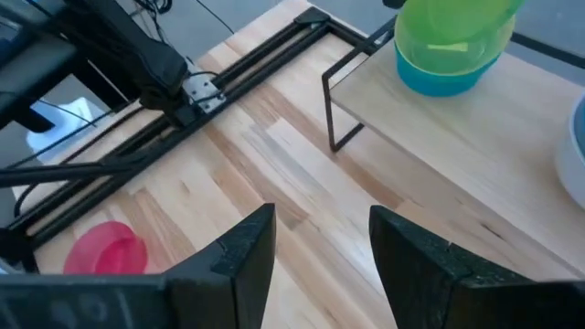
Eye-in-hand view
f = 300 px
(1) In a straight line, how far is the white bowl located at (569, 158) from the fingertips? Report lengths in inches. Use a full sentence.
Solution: The white bowl located at (569, 158) lies roughly 10.9 in from the fingertips.
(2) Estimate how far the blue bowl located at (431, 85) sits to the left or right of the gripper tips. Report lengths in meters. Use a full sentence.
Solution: The arm's lateral step to align the jaws with the blue bowl located at (431, 85) is 0.144 m to the right.
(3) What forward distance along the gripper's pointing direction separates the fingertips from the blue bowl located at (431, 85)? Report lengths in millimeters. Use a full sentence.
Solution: In the pointing direction, the distance still to close between the jaws and the blue bowl located at (431, 85) is 257 mm.
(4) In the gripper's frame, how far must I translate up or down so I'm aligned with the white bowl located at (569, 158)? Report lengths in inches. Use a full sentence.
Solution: The gripper's vertical error to the white bowl located at (569, 158), expressed in its own frame, is 1.2 in down.
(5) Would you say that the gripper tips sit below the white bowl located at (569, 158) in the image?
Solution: Yes.
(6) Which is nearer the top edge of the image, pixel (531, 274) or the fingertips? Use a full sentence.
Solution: The fingertips are nearer the top of the image than pixel (531, 274).
